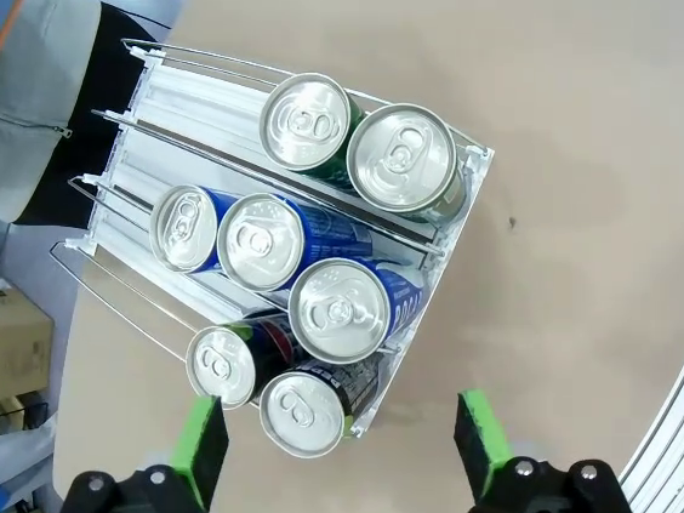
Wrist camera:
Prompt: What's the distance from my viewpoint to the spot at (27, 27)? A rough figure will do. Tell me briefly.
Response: Somewhere near 14 inches.

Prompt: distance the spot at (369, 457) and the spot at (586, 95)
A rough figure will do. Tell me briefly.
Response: About 14 inches.

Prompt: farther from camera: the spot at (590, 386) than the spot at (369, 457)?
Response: no

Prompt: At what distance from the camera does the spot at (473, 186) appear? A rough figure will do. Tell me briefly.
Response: Roughly 12 inches from the viewpoint.

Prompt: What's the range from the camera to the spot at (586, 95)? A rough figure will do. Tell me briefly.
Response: I'd say 11 inches.

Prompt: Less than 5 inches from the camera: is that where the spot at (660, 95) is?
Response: no

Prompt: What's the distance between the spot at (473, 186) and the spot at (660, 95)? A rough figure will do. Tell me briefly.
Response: Looks like 7 inches.

